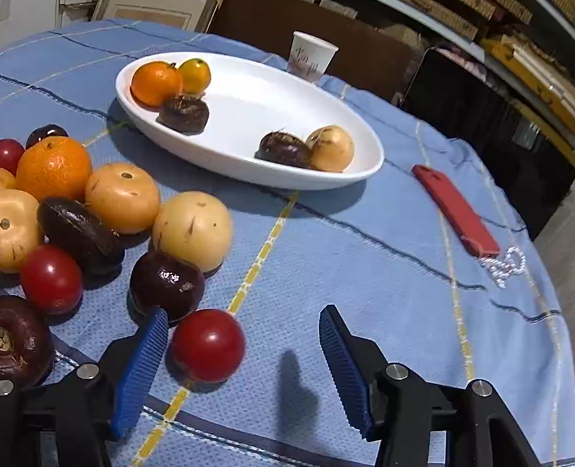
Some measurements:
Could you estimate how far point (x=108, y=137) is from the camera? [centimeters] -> Maybe 20.4 cm.
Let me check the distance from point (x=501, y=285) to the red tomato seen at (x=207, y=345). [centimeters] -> Estimated: 30.3 cm.
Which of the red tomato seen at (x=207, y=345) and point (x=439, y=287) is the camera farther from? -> Point (x=439, y=287) is deeper.
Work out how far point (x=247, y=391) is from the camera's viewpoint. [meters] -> Maybe 0.122 m.
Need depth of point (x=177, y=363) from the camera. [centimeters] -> I'd estimate 11.0 cm.
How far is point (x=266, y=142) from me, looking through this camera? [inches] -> Roughly 8.8 in.
